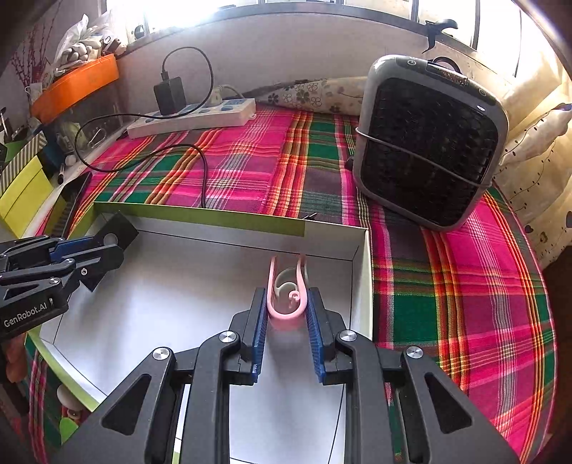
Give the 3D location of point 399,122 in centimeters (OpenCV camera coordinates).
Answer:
(8.0, -8.1, 12.3)

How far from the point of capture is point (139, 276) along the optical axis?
14.3 centimetres

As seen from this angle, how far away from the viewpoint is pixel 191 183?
21.0cm

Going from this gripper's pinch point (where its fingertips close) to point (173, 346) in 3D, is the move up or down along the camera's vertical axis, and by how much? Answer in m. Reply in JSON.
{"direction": "down", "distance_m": 0.031}

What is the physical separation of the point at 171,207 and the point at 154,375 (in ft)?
0.381

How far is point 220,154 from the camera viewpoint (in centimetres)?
24.6

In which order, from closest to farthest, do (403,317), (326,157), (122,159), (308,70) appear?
(403,317)
(326,157)
(122,159)
(308,70)

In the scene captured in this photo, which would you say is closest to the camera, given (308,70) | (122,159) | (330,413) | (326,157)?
(330,413)

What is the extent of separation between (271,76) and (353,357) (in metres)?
0.442

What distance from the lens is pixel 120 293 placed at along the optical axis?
133 millimetres

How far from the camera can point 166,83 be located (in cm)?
26.0

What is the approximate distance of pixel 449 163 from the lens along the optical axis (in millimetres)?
116

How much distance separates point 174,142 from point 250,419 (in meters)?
0.351

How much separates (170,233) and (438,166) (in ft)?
0.689

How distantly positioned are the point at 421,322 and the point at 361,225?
3.54 inches

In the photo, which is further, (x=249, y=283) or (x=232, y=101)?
(x=232, y=101)

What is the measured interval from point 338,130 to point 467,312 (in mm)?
282

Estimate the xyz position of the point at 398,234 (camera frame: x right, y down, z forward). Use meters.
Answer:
(0.095, -0.004, 0.167)

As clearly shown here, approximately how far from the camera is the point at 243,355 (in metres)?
0.071

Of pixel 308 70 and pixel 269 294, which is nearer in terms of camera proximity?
pixel 269 294

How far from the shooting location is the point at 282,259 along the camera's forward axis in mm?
150

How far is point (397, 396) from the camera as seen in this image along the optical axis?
0.180ft

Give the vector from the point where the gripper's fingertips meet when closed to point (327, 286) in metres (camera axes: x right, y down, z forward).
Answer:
(0.026, -0.006, 0.009)

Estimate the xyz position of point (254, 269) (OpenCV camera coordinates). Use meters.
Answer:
(-0.020, 0.020, 0.147)

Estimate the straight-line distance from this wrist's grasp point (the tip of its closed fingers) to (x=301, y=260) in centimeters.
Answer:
2.7

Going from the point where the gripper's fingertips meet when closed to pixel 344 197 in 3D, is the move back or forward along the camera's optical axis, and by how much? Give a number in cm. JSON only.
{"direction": "forward", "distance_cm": 6.4}

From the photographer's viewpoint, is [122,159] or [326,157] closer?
[326,157]
